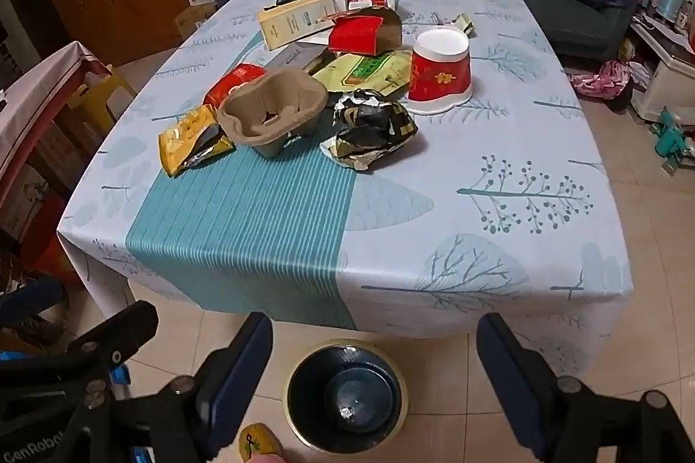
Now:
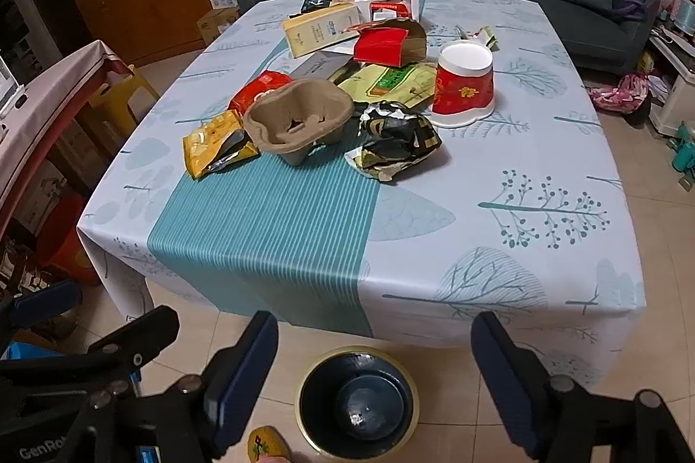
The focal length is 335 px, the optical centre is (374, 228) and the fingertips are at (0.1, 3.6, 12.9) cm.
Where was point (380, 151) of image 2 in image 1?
[355, 140]
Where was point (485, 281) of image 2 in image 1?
[466, 268]
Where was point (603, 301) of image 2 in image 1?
[589, 286]
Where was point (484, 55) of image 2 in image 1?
[460, 40]
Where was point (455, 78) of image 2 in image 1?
[431, 64]
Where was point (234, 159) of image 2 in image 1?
[209, 154]
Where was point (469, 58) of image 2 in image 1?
[445, 43]
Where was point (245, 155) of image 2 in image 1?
[220, 149]
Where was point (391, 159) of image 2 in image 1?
[366, 148]
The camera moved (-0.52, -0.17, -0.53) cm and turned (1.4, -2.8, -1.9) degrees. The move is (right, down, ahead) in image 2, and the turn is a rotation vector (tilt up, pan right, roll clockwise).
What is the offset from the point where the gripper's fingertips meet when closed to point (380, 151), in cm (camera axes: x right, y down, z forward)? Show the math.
Same point in image 1: (355, 140)
Lens distortion: small
Without the rotation = (355, 140) rotated by (-1.4, 2.8, 1.9) degrees = (374, 149)
Shift in x = 374 - 380 = -6 px, too small to triangulate
Estimated depth ~ 26.4 cm
Right of the camera = (x - centre x) * depth / focal length = (380 - 374) * 26.4 / 335 = 0.5 cm
Down from the camera = (y - centre y) * depth / focal length = (151 - 228) * 26.4 / 335 = -6.1 cm
From the fingertips = (right, down, depth) - fingertips = (0.5, -6.1, 26.4) - (0.1, 3.6, 12.9) = (0.4, -9.7, 13.5) cm
Would the fingertips close on that exact spot? no
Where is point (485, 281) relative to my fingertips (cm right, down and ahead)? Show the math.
Same point in image 1: (466, 268)
Lens distortion: small
Without the rotation = (466, 268) rotated by (-1.4, 2.8, 1.9) degrees = (483, 280)
Shift in x = 483 - 485 = -2 px, too small to triangulate
Estimated depth ~ 24.0 cm
Right of the camera ~ 8.3 cm
Down from the camera ~ 4.0 cm
From the fingertips = (right, down, depth) - fingertips = (8.3, 4.0, 24.0) - (0.1, 3.6, 12.9) = (8.2, 0.4, 11.1) cm
Would the fingertips close on that exact spot? no
